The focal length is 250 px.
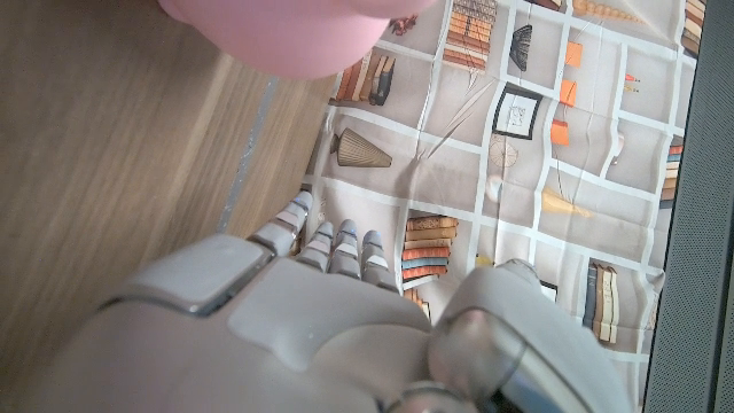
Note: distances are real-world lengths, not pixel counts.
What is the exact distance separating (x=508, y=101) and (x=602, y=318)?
507mm

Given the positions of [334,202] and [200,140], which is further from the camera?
[334,202]

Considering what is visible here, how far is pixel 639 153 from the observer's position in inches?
24.38

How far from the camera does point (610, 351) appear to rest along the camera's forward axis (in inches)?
22.54

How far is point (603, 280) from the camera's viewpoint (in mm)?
595

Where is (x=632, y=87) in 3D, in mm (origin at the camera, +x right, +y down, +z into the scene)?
(644, -290, 629)

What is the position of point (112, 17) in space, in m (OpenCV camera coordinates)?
(-0.109, -0.077, 0.108)

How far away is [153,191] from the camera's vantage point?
0.525ft

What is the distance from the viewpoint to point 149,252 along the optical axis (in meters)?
0.174

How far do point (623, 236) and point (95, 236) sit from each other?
0.881 metres

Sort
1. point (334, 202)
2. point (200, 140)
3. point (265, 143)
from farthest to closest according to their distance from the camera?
point (334, 202)
point (265, 143)
point (200, 140)

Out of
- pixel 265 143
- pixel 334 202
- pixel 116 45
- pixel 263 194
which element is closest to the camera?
pixel 116 45

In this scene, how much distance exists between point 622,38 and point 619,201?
37.8cm

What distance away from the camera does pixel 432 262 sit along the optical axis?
553 mm

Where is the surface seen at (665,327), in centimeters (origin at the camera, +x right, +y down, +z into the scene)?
(68.5, 24.2, 59.5)

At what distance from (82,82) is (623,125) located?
90.6cm

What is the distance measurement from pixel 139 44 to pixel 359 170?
43.3 cm

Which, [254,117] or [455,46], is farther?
[455,46]

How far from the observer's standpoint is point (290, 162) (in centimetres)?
40.9

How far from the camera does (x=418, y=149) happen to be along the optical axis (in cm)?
57.2

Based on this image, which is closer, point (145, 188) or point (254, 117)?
point (145, 188)

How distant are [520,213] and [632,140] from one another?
0.357 m

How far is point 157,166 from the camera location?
157 mm
